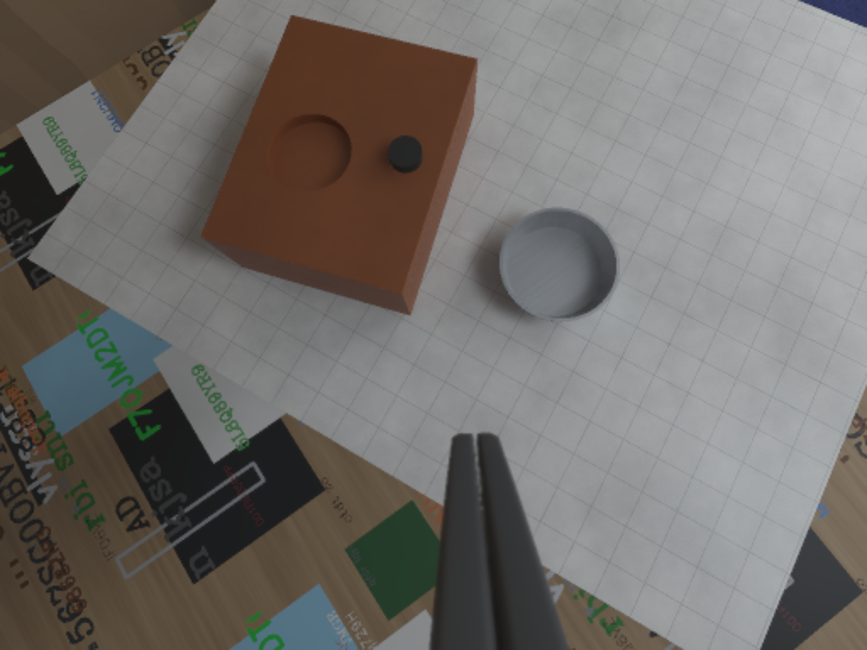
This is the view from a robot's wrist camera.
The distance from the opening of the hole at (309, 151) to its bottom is 0.9 centimetres.
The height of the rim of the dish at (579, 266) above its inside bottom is 1.6 centimetres.
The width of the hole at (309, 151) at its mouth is 5.0 centimetres.
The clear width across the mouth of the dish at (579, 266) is 7.1 centimetres.
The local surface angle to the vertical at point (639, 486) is 90 deg.
